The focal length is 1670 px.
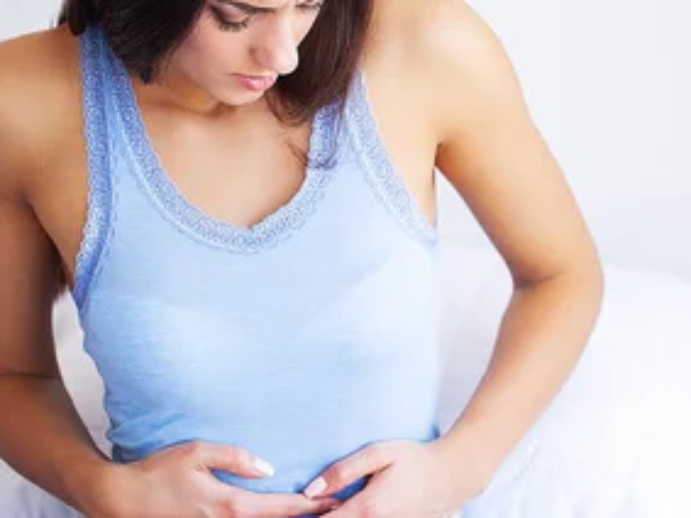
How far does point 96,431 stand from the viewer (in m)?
1.77

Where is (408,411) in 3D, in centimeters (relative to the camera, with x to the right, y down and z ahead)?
(6, 14, 150)

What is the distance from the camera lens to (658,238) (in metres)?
2.10

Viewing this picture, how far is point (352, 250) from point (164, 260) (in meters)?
0.16

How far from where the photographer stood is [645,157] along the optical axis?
207cm

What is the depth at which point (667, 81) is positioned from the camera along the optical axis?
203 centimetres

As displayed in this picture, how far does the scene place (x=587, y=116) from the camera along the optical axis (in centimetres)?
208

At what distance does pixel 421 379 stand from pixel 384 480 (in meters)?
0.13

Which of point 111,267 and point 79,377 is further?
point 79,377

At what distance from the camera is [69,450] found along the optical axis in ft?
4.93

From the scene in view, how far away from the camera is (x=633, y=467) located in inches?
63.1

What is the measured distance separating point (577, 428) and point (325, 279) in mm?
345

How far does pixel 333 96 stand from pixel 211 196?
0.14 metres

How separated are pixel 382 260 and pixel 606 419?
0.33 meters

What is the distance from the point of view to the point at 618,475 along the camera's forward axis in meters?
1.60

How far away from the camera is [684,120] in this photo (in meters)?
2.04

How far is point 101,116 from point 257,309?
218 millimetres

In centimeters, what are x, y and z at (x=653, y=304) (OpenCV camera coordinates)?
(33, 5, 180)

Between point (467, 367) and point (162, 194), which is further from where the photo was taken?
point (467, 367)

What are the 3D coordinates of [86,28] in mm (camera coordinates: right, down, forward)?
(-227, -203, 1488)
